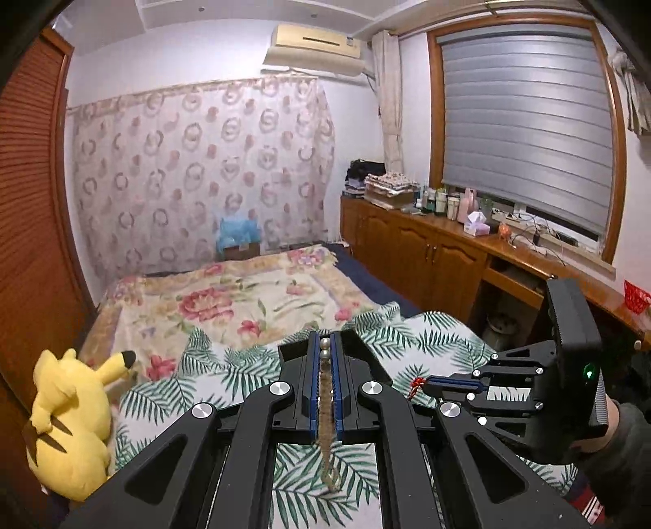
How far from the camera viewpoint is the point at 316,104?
71.74 inches

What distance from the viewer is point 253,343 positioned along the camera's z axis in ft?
2.751

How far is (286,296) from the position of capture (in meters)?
1.138

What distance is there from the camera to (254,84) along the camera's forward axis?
5.055 ft

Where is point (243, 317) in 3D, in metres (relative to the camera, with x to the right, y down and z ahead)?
(-0.338, 0.165, 0.983)

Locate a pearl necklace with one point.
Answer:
(325, 410)

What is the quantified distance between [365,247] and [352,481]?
2.032 meters

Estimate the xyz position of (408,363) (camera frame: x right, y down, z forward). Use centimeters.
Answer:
(14.6, 15.2, 40.5)

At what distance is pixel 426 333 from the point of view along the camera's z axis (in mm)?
476

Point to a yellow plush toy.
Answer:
(69, 410)

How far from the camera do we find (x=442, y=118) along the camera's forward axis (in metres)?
1.556

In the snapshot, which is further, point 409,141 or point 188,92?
point 409,141

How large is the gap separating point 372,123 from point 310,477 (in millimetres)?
2631

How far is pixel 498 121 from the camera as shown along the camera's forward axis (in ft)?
3.814

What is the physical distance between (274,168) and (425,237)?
4.362 feet

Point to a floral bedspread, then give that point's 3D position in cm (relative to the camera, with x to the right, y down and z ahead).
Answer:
(228, 301), at (-44.3, 11.1, 108.4)

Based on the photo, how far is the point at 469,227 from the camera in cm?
126.6

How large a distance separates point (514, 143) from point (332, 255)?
1.482m

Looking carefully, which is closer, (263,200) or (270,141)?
(270,141)

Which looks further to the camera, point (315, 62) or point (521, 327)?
point (315, 62)
